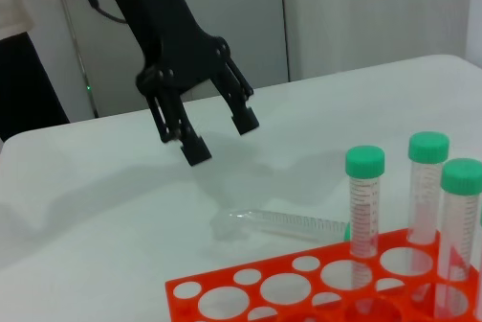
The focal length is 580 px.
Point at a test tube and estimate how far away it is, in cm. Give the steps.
Location: (429, 146)
Endpoints: (416, 244), (430, 131)
Span in pixels = sqrt((430 - 416)**2 + (244 - 131)**2) = 114 px
Actual span ~ 6.4 cm
Distance from the camera = focal length * actual span / span in pixels = 580 * 6.4 / 114 = 32.6 cm
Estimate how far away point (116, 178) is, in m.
0.611
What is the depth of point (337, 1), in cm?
132.8
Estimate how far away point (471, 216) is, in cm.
28.7
